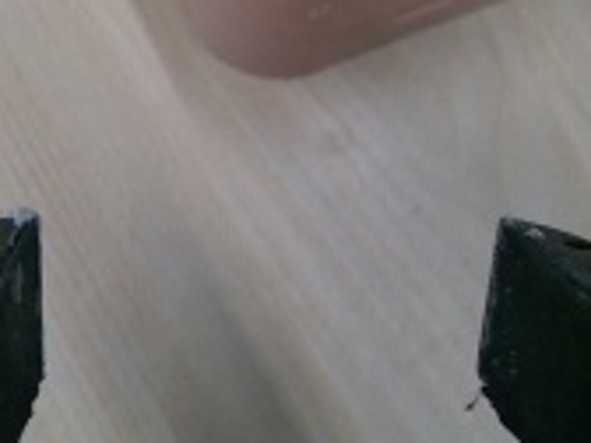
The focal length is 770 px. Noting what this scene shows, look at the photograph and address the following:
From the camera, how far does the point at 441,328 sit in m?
0.157

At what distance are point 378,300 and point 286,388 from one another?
0.026 m

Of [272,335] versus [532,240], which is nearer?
[532,240]

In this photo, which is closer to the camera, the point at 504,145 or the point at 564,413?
the point at 564,413

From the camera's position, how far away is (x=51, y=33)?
0.528 feet

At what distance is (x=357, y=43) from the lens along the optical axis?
0.535 feet

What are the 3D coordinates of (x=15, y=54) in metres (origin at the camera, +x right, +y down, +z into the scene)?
(-0.061, -0.036, 0.159)

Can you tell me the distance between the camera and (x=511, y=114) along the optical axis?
0.561 ft

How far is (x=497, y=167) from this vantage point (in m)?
0.168

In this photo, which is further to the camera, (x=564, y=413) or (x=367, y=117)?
(x=367, y=117)

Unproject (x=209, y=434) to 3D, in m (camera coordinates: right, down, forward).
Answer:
(-0.017, 0.041, 0.146)

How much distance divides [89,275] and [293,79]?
0.060 m

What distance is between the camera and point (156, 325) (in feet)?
0.489

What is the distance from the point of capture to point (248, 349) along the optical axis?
0.494 ft

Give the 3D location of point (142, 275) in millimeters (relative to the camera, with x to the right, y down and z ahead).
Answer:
(-31, 11, 151)

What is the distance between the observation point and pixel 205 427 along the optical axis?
146 millimetres

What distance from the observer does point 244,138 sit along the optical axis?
0.161 meters

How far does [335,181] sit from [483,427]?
0.056m

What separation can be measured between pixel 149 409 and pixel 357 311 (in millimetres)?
45

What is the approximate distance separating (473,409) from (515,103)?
6.5 centimetres

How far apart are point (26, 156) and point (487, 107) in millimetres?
99
